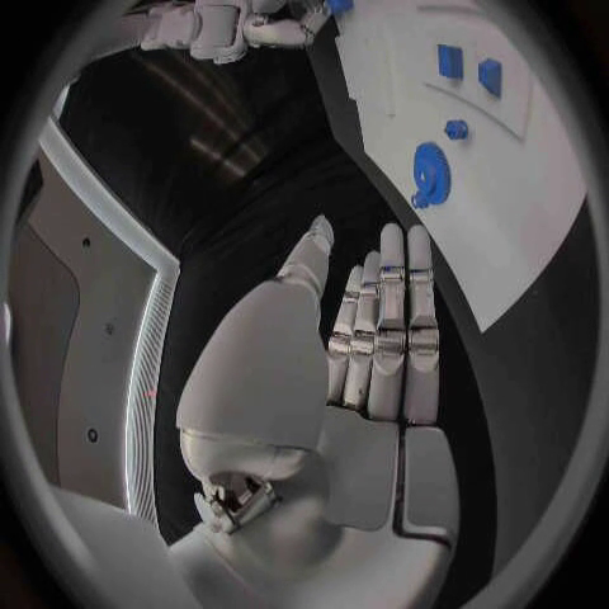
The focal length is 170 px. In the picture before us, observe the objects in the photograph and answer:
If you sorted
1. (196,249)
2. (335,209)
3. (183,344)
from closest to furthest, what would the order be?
(335,209), (183,344), (196,249)

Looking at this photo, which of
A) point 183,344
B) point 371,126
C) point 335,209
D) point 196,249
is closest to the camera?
point 371,126

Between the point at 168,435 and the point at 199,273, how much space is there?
3.275 feet

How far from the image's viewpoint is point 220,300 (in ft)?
3.03

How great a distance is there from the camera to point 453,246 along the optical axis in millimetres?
168

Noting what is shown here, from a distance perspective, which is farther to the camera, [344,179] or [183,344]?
[183,344]

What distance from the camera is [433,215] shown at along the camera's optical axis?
0.616 ft

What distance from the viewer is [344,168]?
823 mm

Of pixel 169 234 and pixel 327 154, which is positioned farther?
pixel 169 234

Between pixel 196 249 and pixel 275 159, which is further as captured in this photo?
pixel 196 249

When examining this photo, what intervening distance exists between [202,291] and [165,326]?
0.54 meters

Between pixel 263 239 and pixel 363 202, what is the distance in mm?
538

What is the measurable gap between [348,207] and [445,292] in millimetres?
613

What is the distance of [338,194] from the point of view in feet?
2.59

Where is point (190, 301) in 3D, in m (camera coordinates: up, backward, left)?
(0.019, -1.066, 0.833)

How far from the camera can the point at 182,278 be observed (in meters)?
1.21

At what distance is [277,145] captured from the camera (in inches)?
33.87

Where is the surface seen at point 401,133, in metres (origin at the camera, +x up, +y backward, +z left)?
(0.188, -0.172, -0.129)

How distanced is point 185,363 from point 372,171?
4.105 feet

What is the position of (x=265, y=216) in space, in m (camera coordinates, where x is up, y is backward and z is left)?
(0.415, -0.947, 0.247)

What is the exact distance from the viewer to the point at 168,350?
42.19 inches

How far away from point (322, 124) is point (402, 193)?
34.29 inches

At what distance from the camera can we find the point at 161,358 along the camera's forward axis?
3.543ft
